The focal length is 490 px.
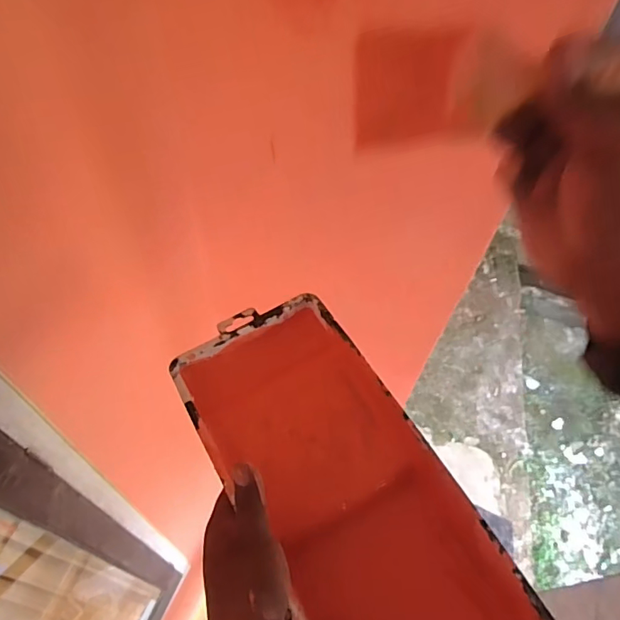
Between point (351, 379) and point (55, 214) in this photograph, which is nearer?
point (351, 379)

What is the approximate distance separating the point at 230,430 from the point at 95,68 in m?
0.39

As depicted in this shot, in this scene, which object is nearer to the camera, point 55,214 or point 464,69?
point 464,69

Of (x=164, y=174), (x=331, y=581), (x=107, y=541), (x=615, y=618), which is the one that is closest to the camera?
(x=331, y=581)

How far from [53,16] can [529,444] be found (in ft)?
8.29

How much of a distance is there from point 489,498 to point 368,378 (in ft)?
7.02

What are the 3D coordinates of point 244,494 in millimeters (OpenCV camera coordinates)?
(-47, 129, 326)

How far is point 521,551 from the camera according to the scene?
212.0 centimetres

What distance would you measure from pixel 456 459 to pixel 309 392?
2.08 metres

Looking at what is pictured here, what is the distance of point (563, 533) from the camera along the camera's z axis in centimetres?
220.9

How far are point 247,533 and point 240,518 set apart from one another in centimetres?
1.1

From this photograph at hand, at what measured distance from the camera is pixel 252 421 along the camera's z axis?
419mm

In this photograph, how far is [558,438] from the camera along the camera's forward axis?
2.46 metres

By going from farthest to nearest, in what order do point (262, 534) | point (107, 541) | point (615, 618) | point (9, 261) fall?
1. point (615, 618)
2. point (107, 541)
3. point (9, 261)
4. point (262, 534)

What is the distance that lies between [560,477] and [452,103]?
8.200ft

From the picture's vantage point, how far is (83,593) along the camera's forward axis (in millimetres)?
1611

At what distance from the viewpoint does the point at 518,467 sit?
2339mm

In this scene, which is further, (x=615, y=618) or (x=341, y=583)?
(x=615, y=618)

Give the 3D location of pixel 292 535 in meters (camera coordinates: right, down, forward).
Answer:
(-0.016, 0.182, 0.380)

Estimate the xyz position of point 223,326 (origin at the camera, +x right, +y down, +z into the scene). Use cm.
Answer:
(-8.3, 1.8, 44.9)

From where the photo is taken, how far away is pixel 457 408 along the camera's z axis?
2.51m

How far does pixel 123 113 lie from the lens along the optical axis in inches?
21.68

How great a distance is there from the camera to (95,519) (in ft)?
2.66
